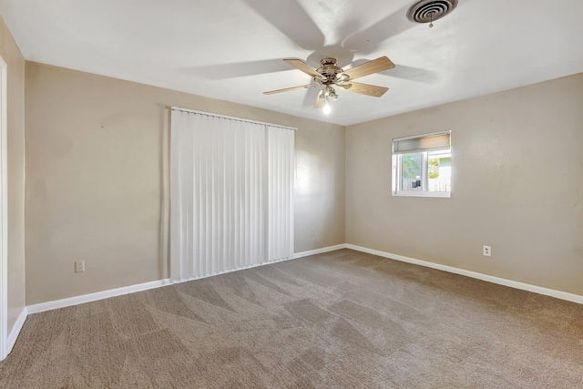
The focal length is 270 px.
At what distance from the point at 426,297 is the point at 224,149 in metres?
3.08

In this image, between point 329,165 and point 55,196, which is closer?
point 55,196

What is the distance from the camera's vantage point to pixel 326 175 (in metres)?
5.05

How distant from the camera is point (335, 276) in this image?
12.0 ft

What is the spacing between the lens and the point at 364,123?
4980 millimetres

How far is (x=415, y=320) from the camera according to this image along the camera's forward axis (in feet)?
8.16

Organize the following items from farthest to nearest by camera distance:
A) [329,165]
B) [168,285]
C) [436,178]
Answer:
[329,165] → [436,178] → [168,285]

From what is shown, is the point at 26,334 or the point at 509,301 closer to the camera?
the point at 26,334

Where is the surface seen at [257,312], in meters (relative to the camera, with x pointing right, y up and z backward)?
(-0.33, -1.15, -2.65)

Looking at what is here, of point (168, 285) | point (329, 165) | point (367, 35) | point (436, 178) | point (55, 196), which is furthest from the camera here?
point (329, 165)

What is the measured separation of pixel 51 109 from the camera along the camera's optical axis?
2.68 metres

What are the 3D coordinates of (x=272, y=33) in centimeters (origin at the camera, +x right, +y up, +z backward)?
(-15, 126, -211)

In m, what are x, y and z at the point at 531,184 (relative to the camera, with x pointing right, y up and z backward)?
(2.80, 0.12, -3.16)

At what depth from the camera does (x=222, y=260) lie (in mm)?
3750

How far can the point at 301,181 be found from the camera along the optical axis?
4691mm

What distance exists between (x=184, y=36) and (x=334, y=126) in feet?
11.1

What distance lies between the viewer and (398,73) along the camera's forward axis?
2.85 metres

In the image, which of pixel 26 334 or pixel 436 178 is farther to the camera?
pixel 436 178

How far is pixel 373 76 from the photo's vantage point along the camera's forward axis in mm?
2955

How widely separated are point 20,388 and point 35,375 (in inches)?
4.5

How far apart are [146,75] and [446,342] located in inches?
150

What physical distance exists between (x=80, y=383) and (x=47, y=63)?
2845 millimetres

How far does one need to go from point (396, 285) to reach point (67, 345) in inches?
128
